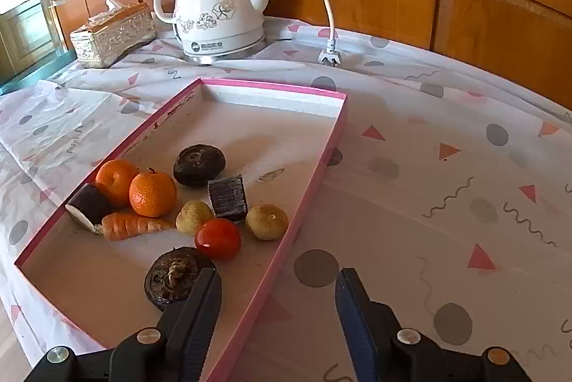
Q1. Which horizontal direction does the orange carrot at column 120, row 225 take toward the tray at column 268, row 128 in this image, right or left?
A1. Right.

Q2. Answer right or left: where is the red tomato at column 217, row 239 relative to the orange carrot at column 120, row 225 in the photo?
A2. Right.

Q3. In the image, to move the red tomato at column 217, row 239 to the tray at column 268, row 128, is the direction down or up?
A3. Up.

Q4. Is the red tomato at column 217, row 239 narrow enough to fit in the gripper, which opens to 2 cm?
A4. No.

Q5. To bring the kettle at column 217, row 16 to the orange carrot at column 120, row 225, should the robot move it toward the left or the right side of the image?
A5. Left.

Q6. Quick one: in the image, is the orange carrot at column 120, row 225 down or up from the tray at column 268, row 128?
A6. Down.

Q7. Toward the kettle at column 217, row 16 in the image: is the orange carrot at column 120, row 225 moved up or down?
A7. Up.

